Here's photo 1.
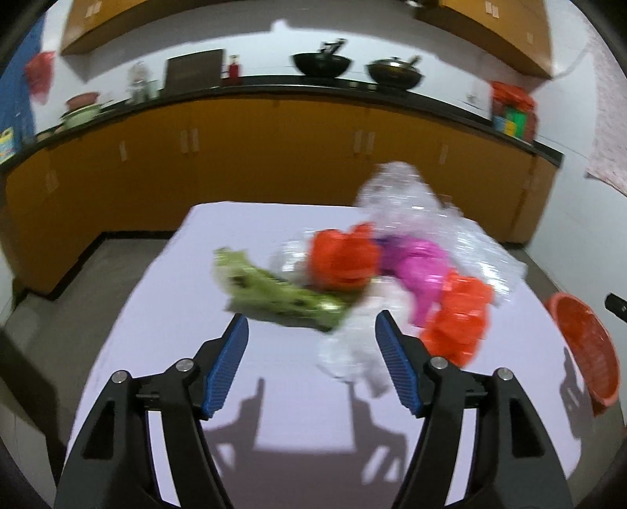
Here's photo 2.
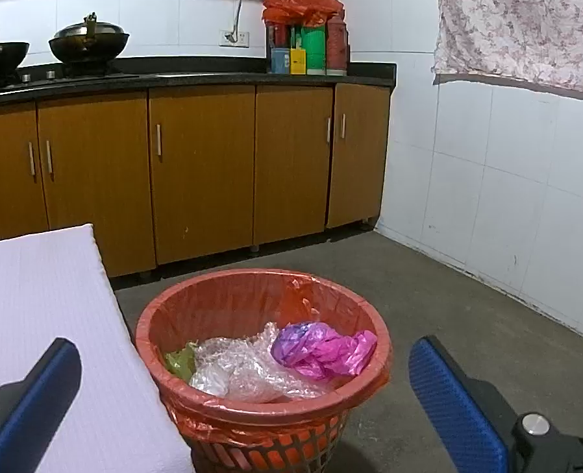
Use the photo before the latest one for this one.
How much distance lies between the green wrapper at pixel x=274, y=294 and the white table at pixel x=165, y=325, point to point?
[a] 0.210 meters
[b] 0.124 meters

[b]

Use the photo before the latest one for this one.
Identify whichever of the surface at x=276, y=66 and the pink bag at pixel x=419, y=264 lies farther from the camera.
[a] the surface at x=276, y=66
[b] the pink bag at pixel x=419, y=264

[a]

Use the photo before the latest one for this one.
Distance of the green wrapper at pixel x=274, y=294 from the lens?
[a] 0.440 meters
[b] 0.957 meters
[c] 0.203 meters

[c]

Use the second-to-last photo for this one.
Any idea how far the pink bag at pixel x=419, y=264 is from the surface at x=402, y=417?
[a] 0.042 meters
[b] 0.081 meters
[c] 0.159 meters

[c]

